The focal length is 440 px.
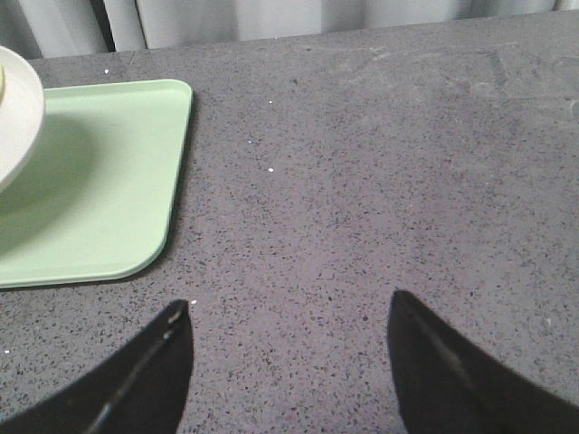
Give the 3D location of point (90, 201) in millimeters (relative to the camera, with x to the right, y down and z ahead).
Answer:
(-167, -5, 383)

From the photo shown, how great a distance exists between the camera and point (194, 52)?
56.5cm

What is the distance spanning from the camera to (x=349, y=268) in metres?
0.319

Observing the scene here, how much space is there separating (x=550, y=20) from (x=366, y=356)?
0.511 m

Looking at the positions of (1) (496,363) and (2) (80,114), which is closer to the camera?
(1) (496,363)

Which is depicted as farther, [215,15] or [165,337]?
[215,15]

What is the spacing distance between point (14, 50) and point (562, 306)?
0.693m

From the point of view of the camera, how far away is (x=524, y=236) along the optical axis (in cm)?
32.8

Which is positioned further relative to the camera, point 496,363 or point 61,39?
point 61,39

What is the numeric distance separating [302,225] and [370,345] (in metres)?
0.109

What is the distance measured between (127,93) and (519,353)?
0.447m

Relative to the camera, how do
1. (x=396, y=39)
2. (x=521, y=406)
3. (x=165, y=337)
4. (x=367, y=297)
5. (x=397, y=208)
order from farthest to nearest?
(x=396, y=39) > (x=397, y=208) > (x=367, y=297) > (x=165, y=337) > (x=521, y=406)

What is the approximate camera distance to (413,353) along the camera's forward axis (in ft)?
0.309

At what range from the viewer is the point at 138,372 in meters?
0.079

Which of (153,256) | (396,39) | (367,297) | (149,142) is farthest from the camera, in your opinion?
(396,39)

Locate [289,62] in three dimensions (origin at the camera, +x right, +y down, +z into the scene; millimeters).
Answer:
(4, -171, 532)

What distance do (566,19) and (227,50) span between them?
424mm

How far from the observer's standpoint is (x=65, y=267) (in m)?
0.334

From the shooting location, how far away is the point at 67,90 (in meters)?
0.499

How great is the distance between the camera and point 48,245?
1.151ft

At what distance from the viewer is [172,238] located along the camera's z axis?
350 mm

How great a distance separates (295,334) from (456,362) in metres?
0.215

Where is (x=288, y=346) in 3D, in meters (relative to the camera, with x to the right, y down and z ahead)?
(0.001, 0.088, 0.281)
